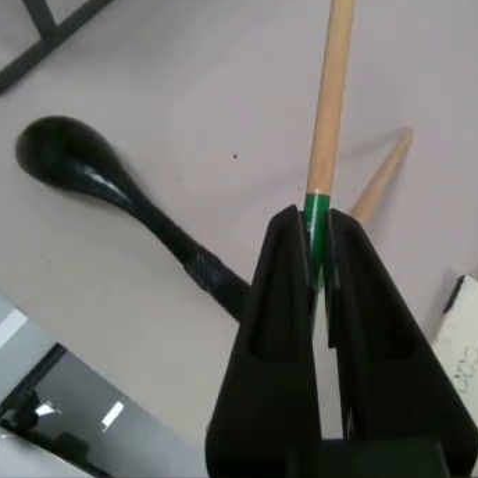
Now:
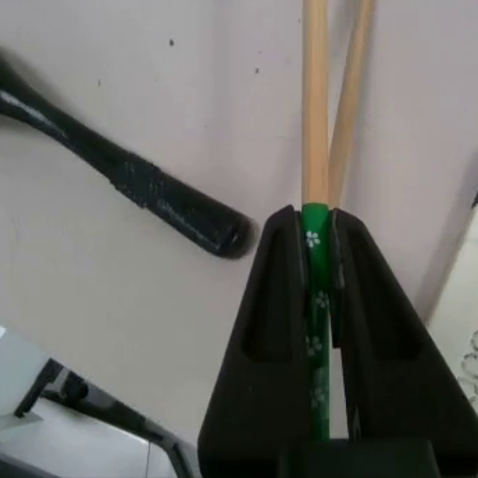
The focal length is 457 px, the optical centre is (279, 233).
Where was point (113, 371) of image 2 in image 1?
[170, 409]
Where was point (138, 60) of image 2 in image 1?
[208, 165]
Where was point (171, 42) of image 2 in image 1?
[235, 156]
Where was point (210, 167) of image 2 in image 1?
[255, 257]
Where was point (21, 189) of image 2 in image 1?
[109, 255]
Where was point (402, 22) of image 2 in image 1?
[402, 164]
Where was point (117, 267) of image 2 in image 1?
[178, 326]
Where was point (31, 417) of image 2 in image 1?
out of view
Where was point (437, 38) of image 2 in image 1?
[426, 180]
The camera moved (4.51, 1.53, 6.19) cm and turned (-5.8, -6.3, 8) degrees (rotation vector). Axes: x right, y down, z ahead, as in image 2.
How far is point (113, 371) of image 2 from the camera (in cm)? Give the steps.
Match in image 1: (170, 409)
Lens distortion: small
Without the rotation = (170, 409) rotated by (5.8, 6.3, -8) degrees = (246, 365)
Parallax in x = 246 - 113 = 133 px
Pixels from centre = 246 - 279 = -33 px
Depth = (focal length * move right - pixels from centre * move ahead) / parallax = (457 * 4.51 - (-33) * 6.19) / 133 = (2061.07 - (-204.27)) / 133 = 2265.34 / 133 = 17.0 cm
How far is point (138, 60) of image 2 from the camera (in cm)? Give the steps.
Match in image 1: (208, 165)
Lens distortion: small
Without the rotation = (208, 165) rotated by (5.8, 6.3, -8) degrees = (246, 125)
Parallax in x = 246 - 138 = 108 px
Pixels from centre = 246 - 279 = -33 px
Depth = (focal length * move right - pixels from centre * move ahead) / parallax = (457 * 4.51 - (-33) * 6.19) / 108 = (2061.07 - (-204.27)) / 108 = 2265.34 / 108 = 21.0 cm
